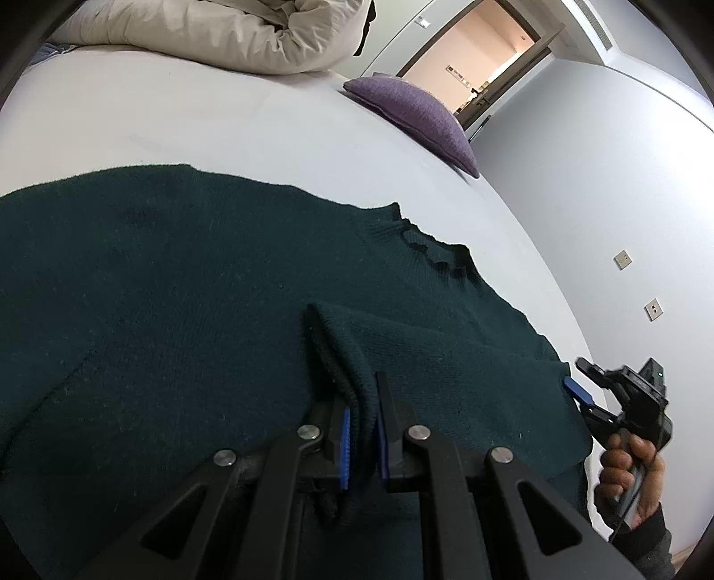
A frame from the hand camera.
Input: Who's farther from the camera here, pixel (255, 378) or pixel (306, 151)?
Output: Pixel (306, 151)
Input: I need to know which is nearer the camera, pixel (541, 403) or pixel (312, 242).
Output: Pixel (312, 242)
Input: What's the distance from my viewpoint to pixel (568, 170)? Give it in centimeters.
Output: 115.0 cm
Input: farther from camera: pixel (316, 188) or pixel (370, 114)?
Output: Pixel (370, 114)
